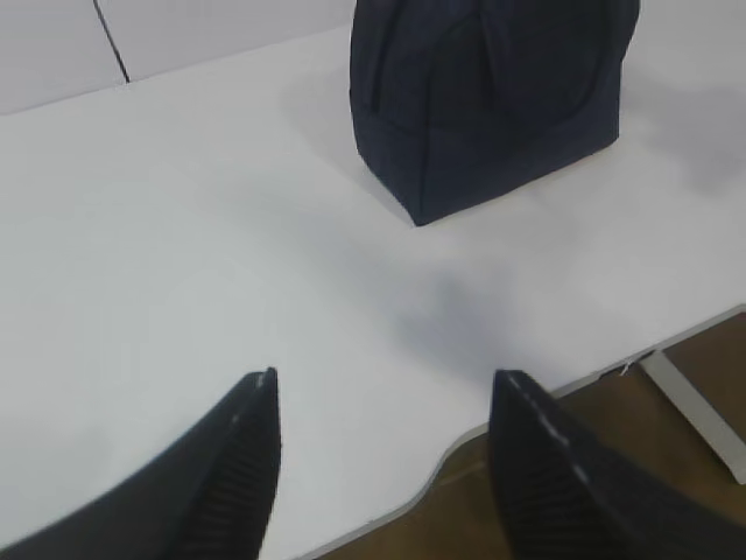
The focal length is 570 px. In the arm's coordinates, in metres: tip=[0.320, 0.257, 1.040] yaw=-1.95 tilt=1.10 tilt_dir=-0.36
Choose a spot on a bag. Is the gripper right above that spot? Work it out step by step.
Bag: pixel (480, 96)
Going straight down, the gripper lands: below the image
Offset right in the image ≈ 0.070 m
Offset up in the image ≈ 0.326 m
Image right, in the arm's axes = (cos(yaw), sin(yaw)) = (cos(-1.95), sin(-1.95)) = (-0.370, -0.929)
Image up, in the arm's axes = (-sin(yaw), cos(yaw)) = (0.929, -0.370)
Move = offset right × image right + offset up × image up = 0.070 × (-0.370, -0.929) + 0.326 × (0.929, -0.370) = (0.277, -0.186) m
Goal = tip + move = (0.320, 0.257) + (0.277, -0.186) = (0.597, 0.071) m
Distance to move = √(0.277² + (-0.186)²) = 0.334 m
Lined up (within 0.02 m)? 0.334 ≥ 0.02, so no
